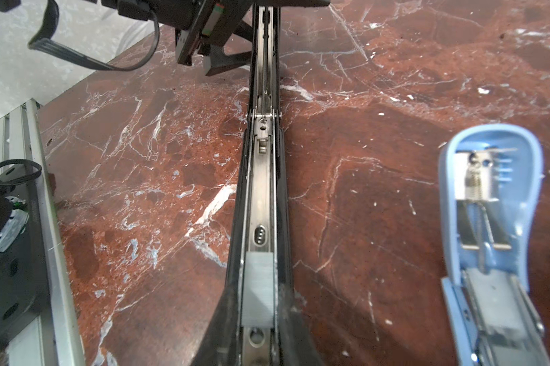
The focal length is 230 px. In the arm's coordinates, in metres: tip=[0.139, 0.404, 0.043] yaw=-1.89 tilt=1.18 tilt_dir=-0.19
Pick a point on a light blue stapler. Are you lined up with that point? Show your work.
Light blue stapler: pixel (490, 206)
Where the gripper would land if it went straight down: (251, 295)
Gap right in the image ≈ 0.100 m
Gap up in the image ≈ 0.025 m
Image right, in the arm's axes = (cos(yaw), sin(yaw)) = (cos(-1.89), sin(-1.89)) = (-0.314, -0.949)
Image up, in the arm's axes = (-sin(yaw), cos(yaw)) = (0.949, -0.314)
Move = gap right · image right + gap up · image up = 0.100 · (-0.314, -0.949) + 0.025 · (0.949, -0.314) = (-0.008, -0.103) m
Goal = tip + move = (0.139, 0.404) + (-0.008, -0.103) = (0.131, 0.301) m
Distance to move = √((-0.008)² + (-0.103)²) = 0.103 m
Lined up (within 0.02 m)? 0.103 ≥ 0.02, so no
